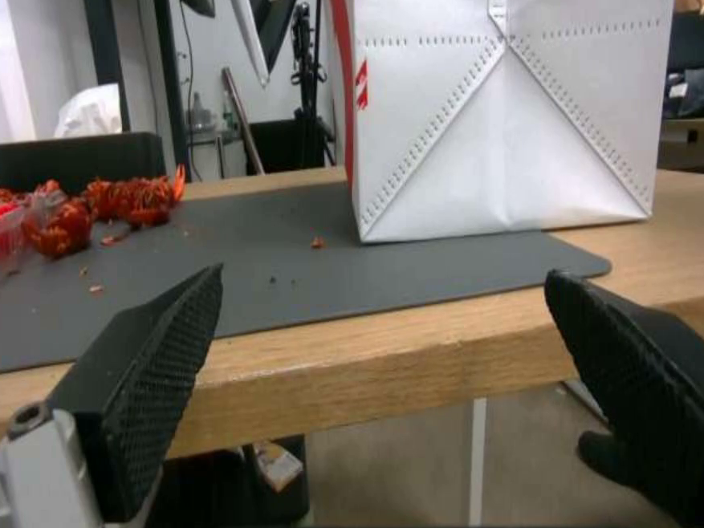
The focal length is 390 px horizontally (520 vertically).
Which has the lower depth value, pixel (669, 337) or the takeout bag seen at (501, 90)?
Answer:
pixel (669, 337)
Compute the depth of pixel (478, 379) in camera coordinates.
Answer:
156 millimeters
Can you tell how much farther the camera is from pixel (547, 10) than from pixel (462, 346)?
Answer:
88 millimeters
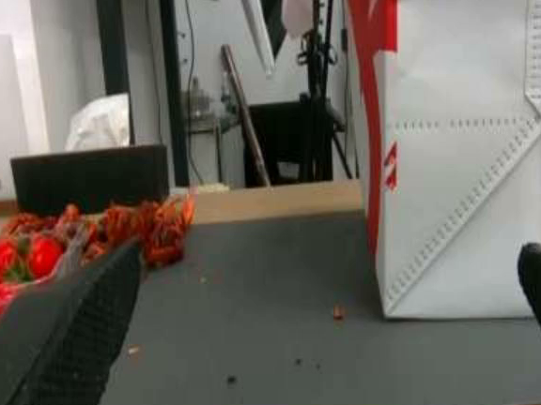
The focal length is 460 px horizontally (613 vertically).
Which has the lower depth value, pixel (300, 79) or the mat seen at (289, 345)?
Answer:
the mat seen at (289, 345)
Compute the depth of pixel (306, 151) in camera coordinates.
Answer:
2422 millimeters
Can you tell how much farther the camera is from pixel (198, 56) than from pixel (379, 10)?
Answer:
2598 millimeters
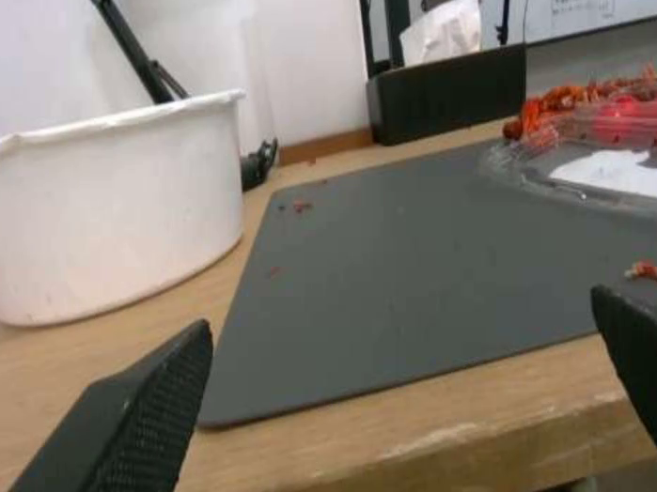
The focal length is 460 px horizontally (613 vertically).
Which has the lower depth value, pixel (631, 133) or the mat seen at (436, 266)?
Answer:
the mat seen at (436, 266)
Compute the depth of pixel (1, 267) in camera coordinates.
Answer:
303 millimeters
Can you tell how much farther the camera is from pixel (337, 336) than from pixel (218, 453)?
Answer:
50 millimeters
